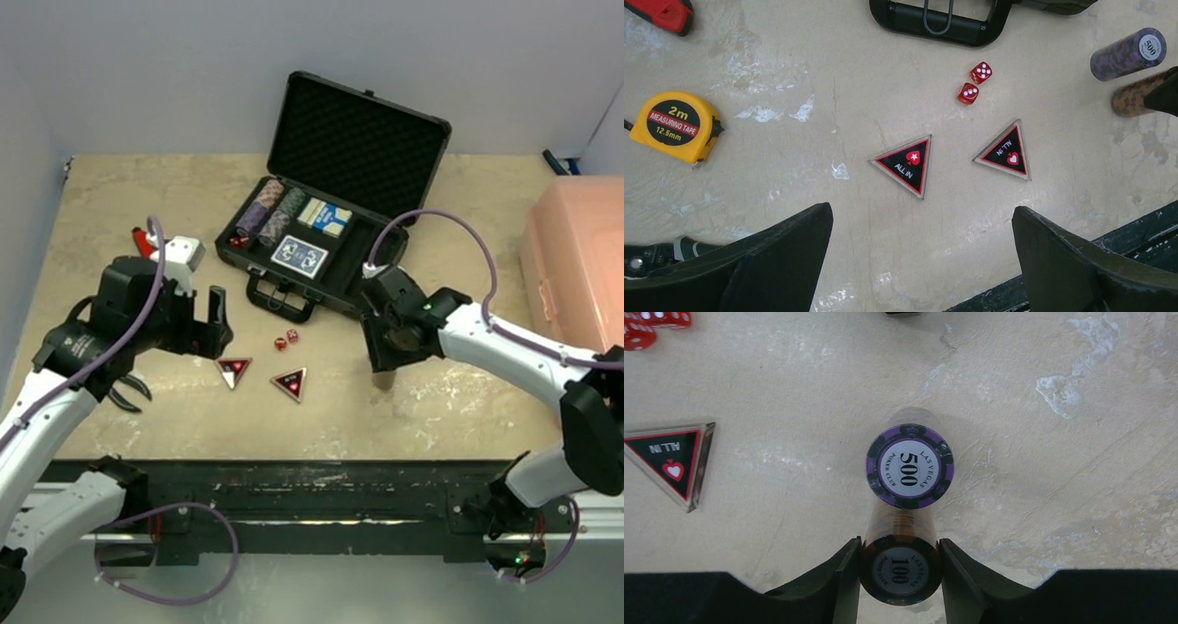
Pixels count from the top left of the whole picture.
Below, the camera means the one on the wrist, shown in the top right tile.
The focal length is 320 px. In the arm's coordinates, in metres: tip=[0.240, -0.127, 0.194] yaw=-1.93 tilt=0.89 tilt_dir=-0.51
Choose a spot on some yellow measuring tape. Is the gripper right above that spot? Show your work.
Yellow measuring tape: at (678, 124)
Spot straight below the gripper: (897, 188)
Offset right in the picture ≈ -0.192 m
Offset up in the picture ≈ 0.058 m
Picture right, in the arm's axes = (cos(yaw), sin(yaw)) = (cos(-1.93), sin(-1.93)) = (-0.352, -0.936)
Picture up, in the arm's axes = (-sin(yaw), cos(yaw)) = (0.936, -0.352)
Move = offset right × picture right + offset up × picture up = -0.192 × (-0.352, -0.936) + 0.058 × (0.936, -0.352) = (0.122, 0.159) m
Target = tip + move = (0.240, -0.127) + (0.122, 0.159) = (0.362, 0.032) m
Length of the move = √(0.122² + 0.159²) = 0.200 m
Lined up (within 0.02 m)? 0.200 ≥ 0.02, so no
